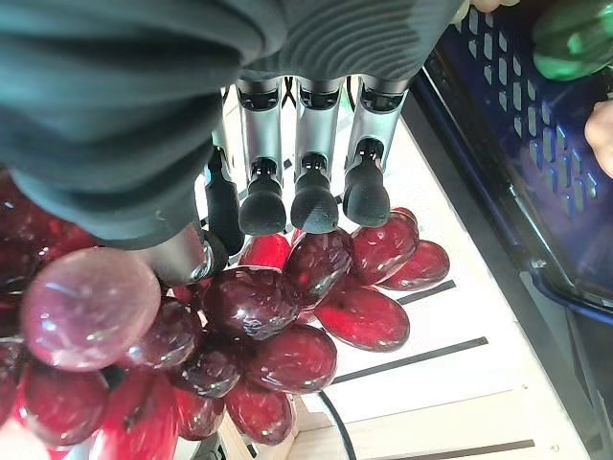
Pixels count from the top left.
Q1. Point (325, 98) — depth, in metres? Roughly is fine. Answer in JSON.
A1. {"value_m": 0.11}

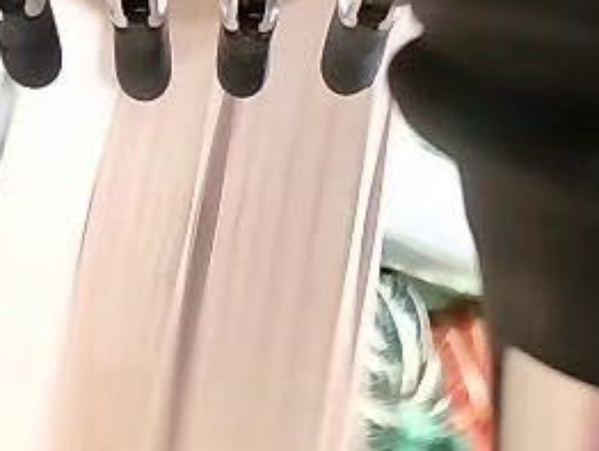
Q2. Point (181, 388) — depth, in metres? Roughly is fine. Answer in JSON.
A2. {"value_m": 0.30}

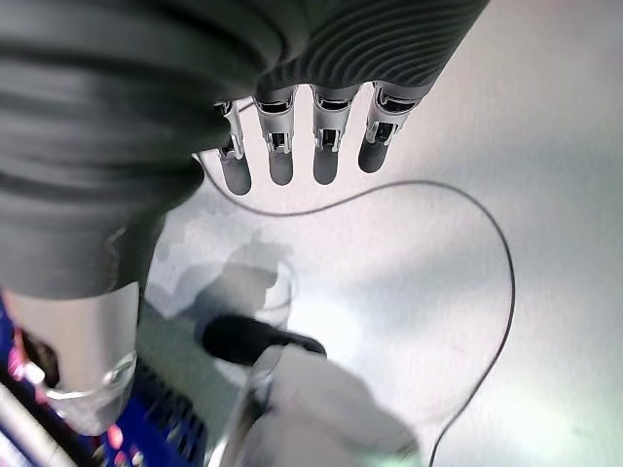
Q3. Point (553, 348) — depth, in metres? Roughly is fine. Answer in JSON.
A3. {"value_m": 0.58}

